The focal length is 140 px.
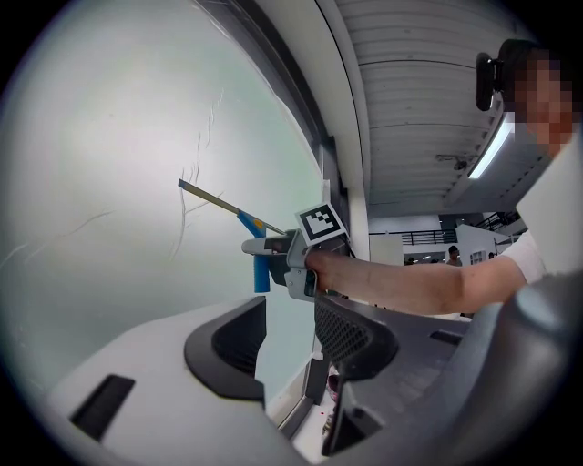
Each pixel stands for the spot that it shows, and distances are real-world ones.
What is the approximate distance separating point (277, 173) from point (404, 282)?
449 mm

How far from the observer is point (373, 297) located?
19.0 centimetres

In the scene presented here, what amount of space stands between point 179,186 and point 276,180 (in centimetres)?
30.4

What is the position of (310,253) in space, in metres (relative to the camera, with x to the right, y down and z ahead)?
(0.032, 0.035, 0.214)

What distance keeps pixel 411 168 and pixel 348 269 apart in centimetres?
247.1

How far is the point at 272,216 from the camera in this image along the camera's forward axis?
1.355 ft

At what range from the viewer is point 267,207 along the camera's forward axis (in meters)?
0.39

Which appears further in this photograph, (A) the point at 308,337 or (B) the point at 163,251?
(A) the point at 308,337

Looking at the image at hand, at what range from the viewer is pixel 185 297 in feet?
0.58

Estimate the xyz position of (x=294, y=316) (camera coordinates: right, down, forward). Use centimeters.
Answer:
(2.0, 34.2, 50.0)

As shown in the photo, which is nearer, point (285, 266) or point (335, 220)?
point (335, 220)

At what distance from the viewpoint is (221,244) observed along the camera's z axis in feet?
0.82

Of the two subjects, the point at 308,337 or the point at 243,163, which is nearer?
the point at 243,163

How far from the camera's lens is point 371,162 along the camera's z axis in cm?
170.5

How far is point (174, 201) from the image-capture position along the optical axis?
0.17 m

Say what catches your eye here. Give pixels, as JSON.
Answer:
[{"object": "ribbed ceiling", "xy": [428, 83]}]

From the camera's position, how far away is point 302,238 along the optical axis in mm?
218

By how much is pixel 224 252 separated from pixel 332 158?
1.21m
